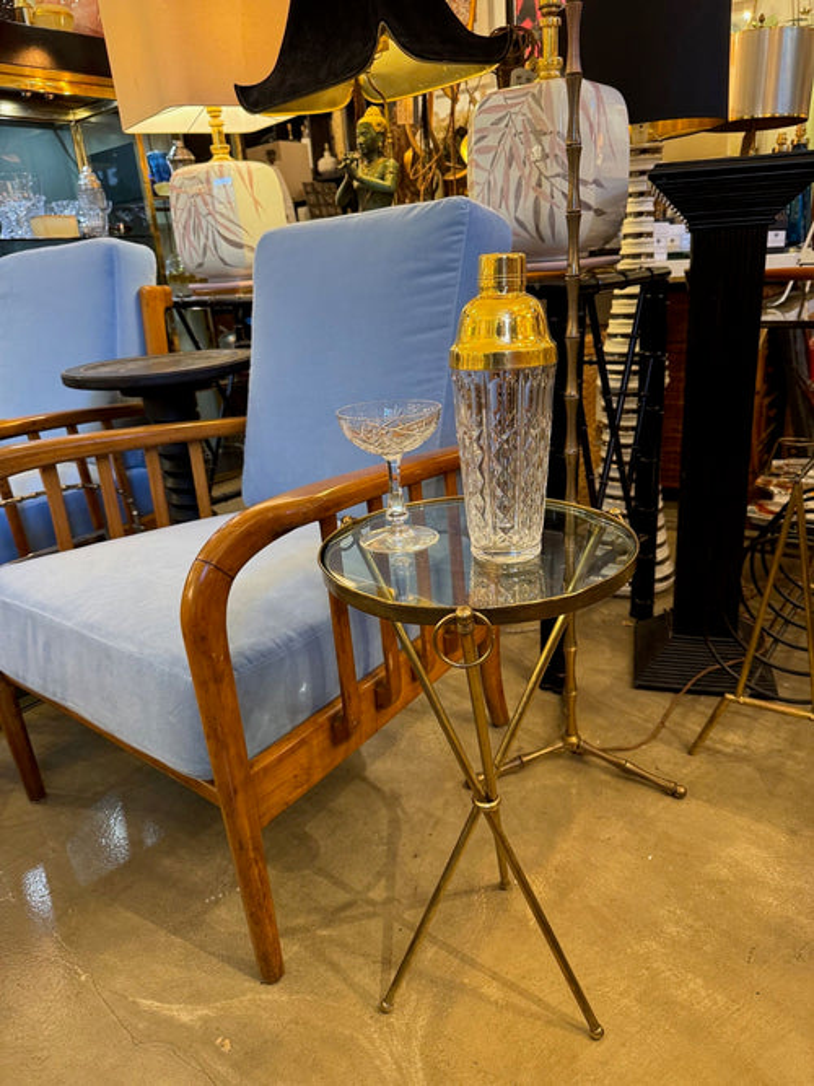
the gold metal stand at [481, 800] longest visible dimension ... 48.0cm
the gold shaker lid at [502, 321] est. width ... 8.8cm
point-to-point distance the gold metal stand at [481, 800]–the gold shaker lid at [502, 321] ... 51.1cm
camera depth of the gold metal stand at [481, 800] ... 103.0cm
